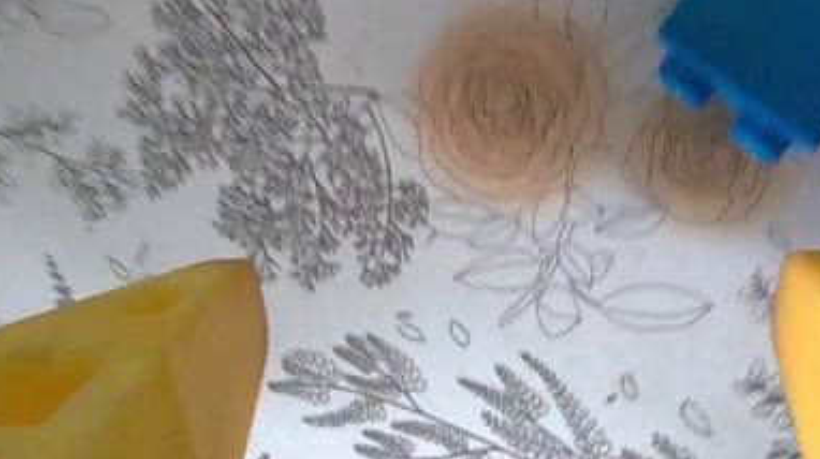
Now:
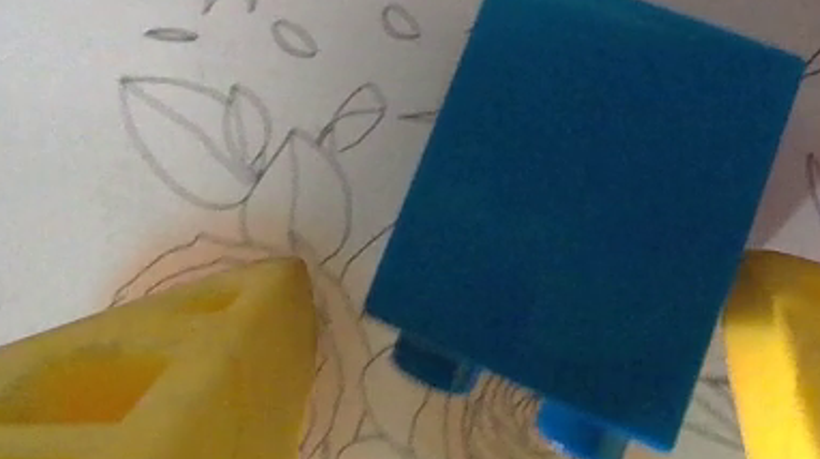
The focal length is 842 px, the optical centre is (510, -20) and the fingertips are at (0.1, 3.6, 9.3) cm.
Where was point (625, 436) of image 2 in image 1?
[794, 140]
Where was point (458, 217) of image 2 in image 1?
out of view
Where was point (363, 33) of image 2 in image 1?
out of view
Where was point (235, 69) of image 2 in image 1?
out of view
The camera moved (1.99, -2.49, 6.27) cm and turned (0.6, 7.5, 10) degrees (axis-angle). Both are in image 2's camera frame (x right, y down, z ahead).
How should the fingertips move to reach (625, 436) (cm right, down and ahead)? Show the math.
Same point in image 1: (794, 140)
Lens distortion: small
Without the rotation = (794, 140) rotated by (-0.6, -7.5, -10) degrees = (700, 103)
Parallax in y = 103 - 436 = -333 px
Pixels from centre = 103 - (-20) = 123 px
Depth = (focal length · move down - pixels from centre · move ahead) / parallax = (842 · (-2.49) - 123 · 6.27) / (-333) = (-2096.58 - 771.21) / (-333) = -2867.79 / (-333) = 8.6 cm
Right of the camera = (x - centre x) · depth / focal length = (625 - 510) · 8.6 / 842 = 1.2 cm
Down from the camera = (y - centre y) · depth / focal length = (436 - (-20)) · 8.6 / 842 = 4.7 cm
From the fingertips = (right, down, depth) - fingertips = (1.2, 4.7, 8.6) - (0.1, 3.6, 9.3) = (1.1, 1.1, -0.7) cm
Would closing now pinch that exact spot? yes
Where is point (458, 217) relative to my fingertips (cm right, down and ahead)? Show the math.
Same point in image 1: out of view, so can't triangulate
Depth by eye ≈ 8.1 cm
Right of the camera = (x - centre x) · depth / focal length = (458 - 510) · 8.1 / 842 = -0.5 cm
Down from the camera = (y - centre y) · depth / focal length = (217 - (-20)) · 8.1 / 842 = 2.3 cm
From the fingertips = (right, down, depth) - fingertips = (-0.5, 2.3, 8.1) - (0.1, 3.6, 9.3) = (-0.6, -1.3, -1.2) cm
Would closing now pinch that exact spot? maybe
